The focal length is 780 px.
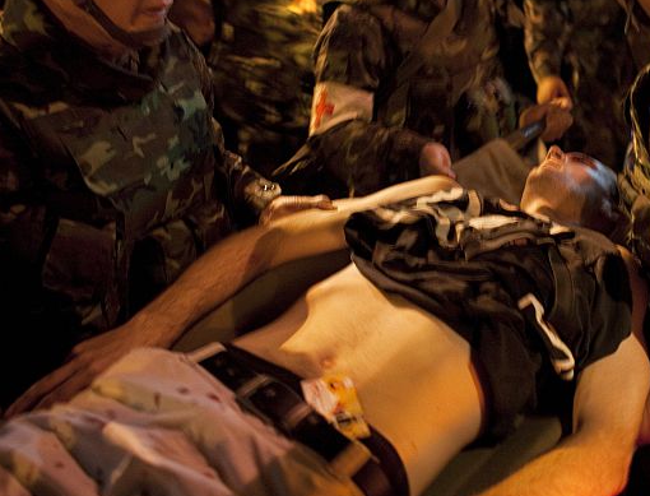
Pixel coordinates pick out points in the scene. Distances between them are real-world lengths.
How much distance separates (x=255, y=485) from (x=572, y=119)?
268cm

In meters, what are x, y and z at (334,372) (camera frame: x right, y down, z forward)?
(0.02, 0.29, 1.86)

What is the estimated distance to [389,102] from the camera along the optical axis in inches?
119

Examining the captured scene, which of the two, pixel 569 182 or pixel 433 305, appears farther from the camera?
pixel 569 182

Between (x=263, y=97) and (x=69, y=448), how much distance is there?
2395 mm

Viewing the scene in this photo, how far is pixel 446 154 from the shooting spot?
2758 millimetres

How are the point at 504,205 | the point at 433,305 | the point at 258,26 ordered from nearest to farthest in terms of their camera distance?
the point at 433,305 → the point at 504,205 → the point at 258,26

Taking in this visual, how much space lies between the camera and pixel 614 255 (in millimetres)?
2107

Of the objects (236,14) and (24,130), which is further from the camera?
(236,14)

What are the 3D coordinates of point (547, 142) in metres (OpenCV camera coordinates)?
(1.02, -0.48, 3.47)

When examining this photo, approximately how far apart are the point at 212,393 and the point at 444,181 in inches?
45.3

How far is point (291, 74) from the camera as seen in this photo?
11.8ft

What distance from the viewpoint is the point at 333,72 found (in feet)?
9.43

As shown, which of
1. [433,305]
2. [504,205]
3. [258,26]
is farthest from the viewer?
[258,26]

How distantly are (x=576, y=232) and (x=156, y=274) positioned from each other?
1244 mm

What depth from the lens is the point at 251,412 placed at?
1.70m

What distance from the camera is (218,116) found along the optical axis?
3818mm

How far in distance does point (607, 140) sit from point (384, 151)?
1.44 m

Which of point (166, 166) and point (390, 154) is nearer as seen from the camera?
point (166, 166)

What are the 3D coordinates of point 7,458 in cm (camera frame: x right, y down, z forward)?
(-55, 36, 143)

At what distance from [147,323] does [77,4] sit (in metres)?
0.86

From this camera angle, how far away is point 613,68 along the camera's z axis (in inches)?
137

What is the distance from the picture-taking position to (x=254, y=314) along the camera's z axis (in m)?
2.26
